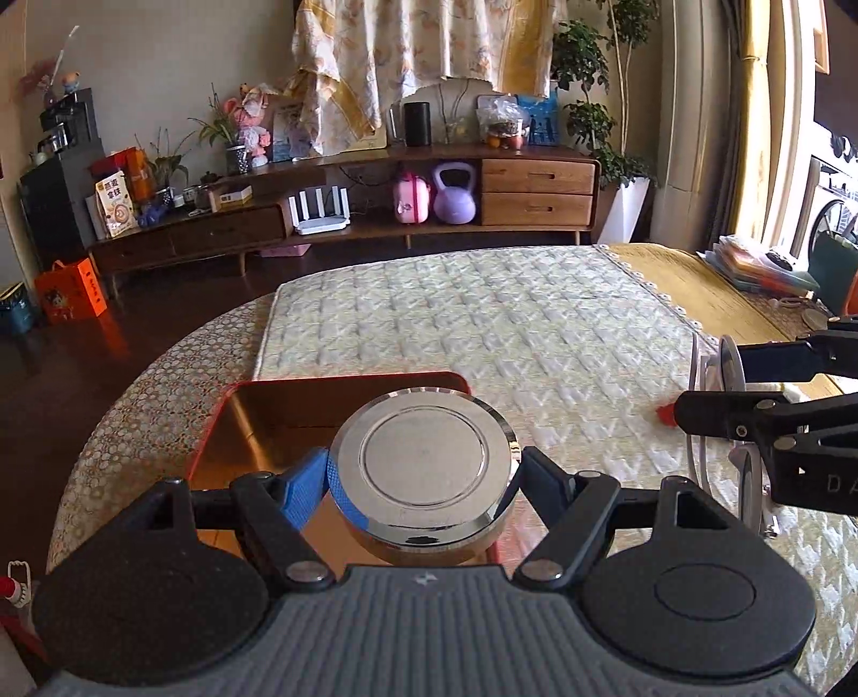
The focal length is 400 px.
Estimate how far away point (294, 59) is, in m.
1.299
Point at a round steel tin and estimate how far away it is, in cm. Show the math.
Position in the image: (424, 463)
Endpoints: (328, 475), (513, 475)
Size in pixels = 513 - 328 = 185 px
True size ≈ 6.5 cm
Depth = focal length × true size / size in pixels = 400 × 6.5 / 185 = 14.1 cm
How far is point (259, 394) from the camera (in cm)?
29.3
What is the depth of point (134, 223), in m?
1.597
